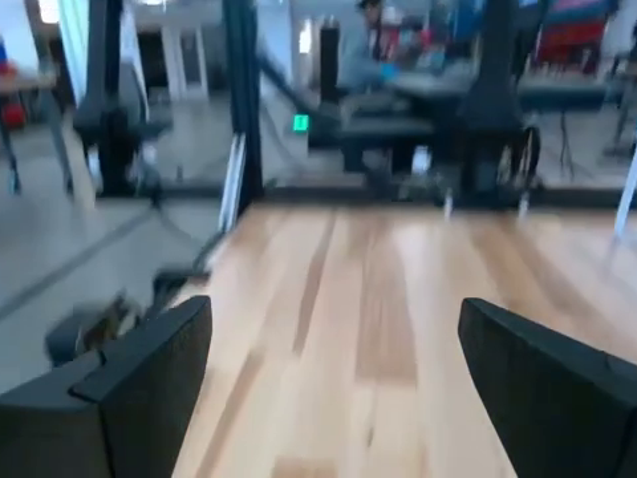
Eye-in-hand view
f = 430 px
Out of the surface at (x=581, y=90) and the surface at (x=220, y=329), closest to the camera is the surface at (x=220, y=329).
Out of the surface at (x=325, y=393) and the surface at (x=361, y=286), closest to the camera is the surface at (x=325, y=393).
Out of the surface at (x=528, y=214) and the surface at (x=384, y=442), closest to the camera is the surface at (x=384, y=442).
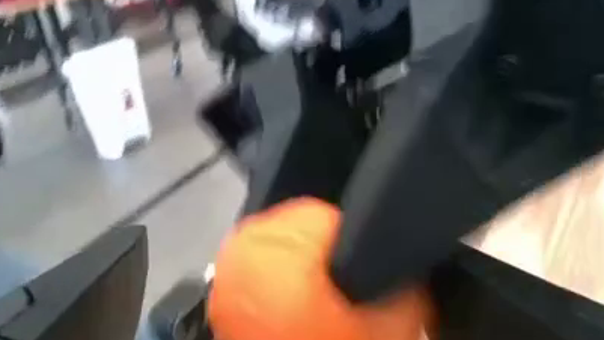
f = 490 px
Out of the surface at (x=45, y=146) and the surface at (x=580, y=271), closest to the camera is the surface at (x=580, y=271).
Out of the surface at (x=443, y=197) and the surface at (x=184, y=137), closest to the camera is the surface at (x=443, y=197).
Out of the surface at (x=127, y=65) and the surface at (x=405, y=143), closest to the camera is the surface at (x=405, y=143).
